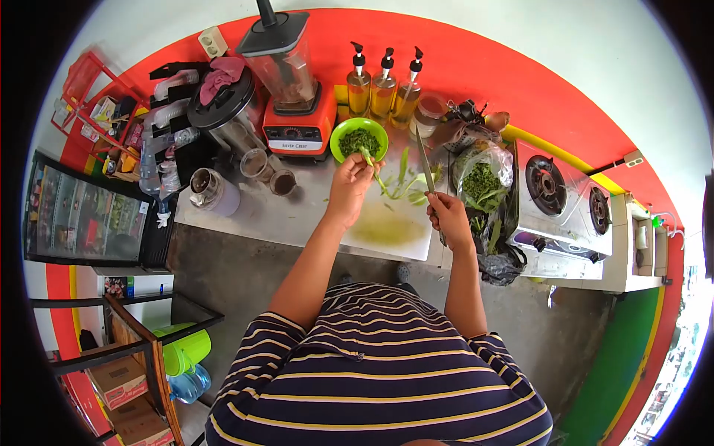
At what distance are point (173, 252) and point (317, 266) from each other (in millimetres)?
1727

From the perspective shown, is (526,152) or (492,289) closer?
(526,152)

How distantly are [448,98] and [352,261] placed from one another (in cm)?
105.8

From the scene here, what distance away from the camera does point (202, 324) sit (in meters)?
1.12

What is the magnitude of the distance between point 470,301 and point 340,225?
299 mm

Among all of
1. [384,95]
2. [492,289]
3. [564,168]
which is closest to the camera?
[384,95]

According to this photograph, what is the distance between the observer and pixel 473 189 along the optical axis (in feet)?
2.19

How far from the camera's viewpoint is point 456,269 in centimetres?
45.0

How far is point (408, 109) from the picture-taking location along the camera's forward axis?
616mm

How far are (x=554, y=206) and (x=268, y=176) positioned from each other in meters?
0.96

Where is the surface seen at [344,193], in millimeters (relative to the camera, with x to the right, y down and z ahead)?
(-47, -58, 402)

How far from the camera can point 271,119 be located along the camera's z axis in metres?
0.54

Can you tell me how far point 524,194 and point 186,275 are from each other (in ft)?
6.81

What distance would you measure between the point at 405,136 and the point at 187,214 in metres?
0.85

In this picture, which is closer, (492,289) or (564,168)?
(564,168)

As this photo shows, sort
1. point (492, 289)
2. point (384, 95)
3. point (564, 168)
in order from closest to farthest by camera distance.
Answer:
1. point (384, 95)
2. point (564, 168)
3. point (492, 289)

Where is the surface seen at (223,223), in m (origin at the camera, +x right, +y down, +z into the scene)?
(-0.496, -0.007, 0.652)

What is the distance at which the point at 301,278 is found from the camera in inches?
14.94

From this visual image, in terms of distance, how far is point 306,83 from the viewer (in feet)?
1.28

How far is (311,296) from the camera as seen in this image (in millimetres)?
382

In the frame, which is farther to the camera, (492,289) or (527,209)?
(492,289)

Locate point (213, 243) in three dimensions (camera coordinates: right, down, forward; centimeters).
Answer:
(-114.6, 12.8, 137.4)

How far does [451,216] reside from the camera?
45.6cm
